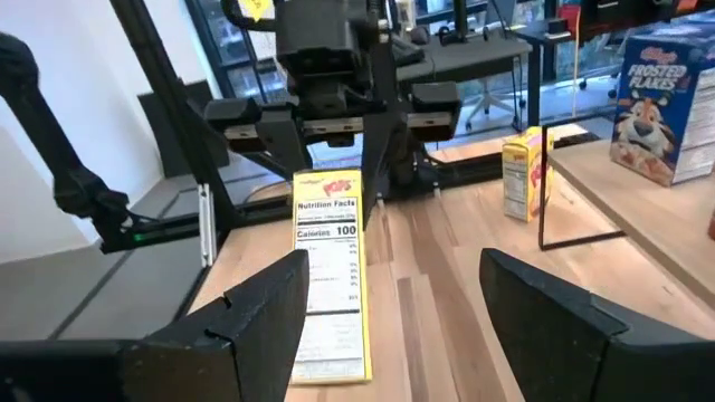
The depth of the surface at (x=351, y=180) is 22.0 cm.
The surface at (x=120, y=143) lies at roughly 319.5 cm from the camera.
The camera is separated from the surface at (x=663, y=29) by 30.4 cm.
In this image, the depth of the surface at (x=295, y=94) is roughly 26.0 cm.
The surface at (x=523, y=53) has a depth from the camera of 98.0 cm.
